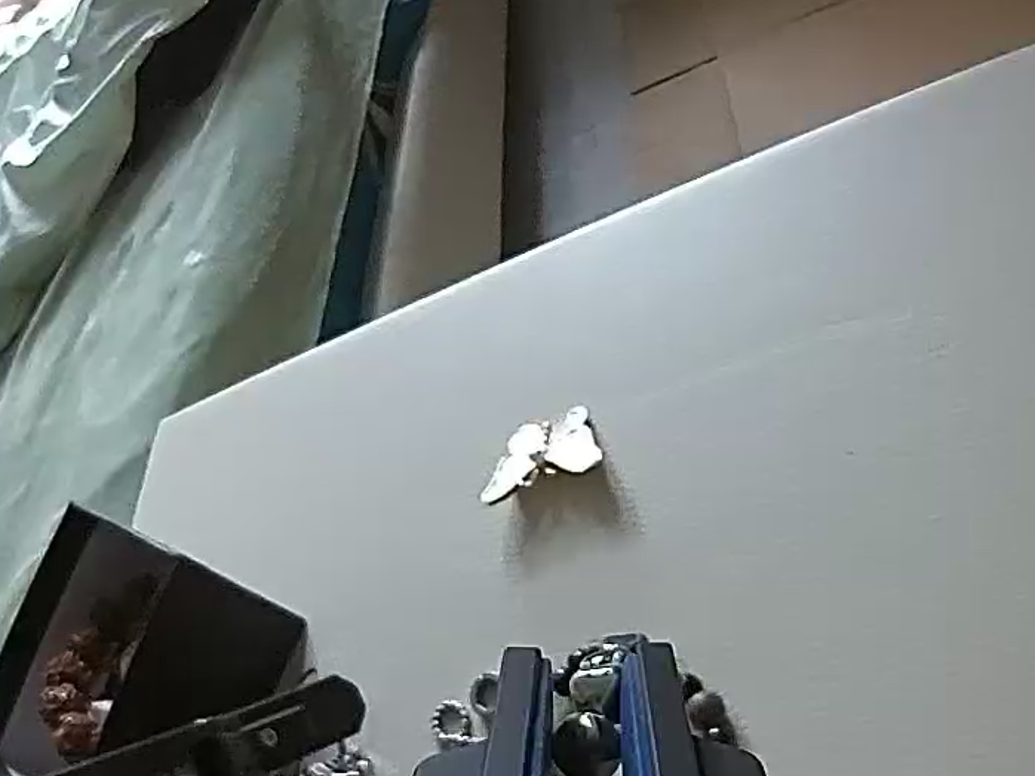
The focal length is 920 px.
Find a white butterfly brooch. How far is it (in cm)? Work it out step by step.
Pixel: (562, 442)
Edge pixels: (493, 469), (594, 434)
Span in the image = sqrt((594 - 493)^2 + (469 - 434)^2) = 107 px
Real span: about 3.5 cm
Depth = focal length * real span / span in the image = 920 * 3.5 / 107 = 30.1 cm
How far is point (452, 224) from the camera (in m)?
0.847
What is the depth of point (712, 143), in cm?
99.6
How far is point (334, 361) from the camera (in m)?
0.375
